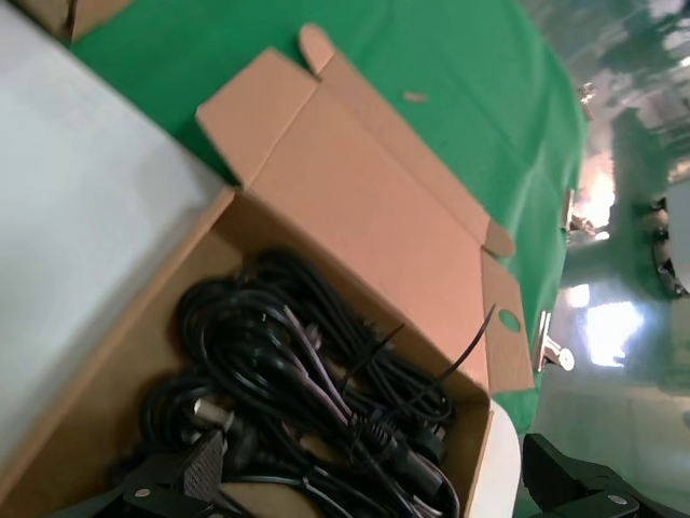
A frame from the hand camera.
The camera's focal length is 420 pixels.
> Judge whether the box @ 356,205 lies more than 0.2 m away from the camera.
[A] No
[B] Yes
B
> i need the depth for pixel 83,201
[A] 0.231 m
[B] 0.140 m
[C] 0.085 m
A
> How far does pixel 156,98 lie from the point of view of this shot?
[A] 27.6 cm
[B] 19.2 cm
A
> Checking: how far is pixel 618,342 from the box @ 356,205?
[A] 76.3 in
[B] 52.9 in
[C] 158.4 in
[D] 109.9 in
D
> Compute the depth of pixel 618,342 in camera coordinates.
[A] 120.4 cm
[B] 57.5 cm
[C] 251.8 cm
C
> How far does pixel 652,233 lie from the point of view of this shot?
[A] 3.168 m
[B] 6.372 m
A
